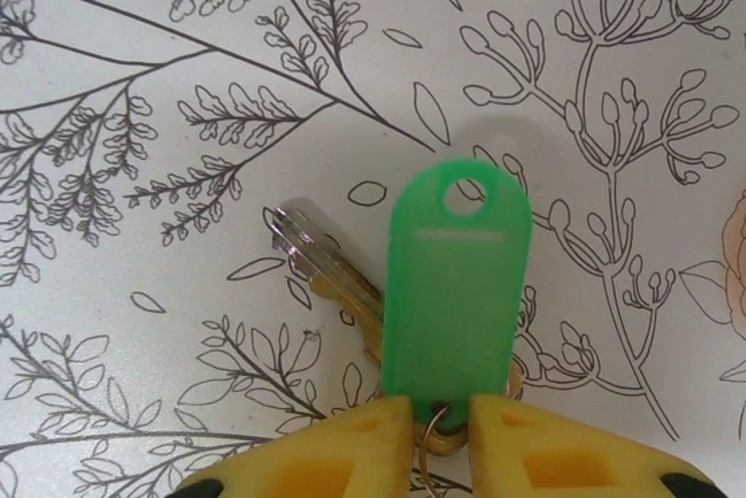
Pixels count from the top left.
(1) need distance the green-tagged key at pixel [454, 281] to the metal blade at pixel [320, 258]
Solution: about 2.3 cm
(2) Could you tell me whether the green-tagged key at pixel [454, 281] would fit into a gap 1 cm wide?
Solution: nope
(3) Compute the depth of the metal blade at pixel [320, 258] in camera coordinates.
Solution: about 8.8 cm
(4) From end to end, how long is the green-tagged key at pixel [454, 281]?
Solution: about 4.2 cm
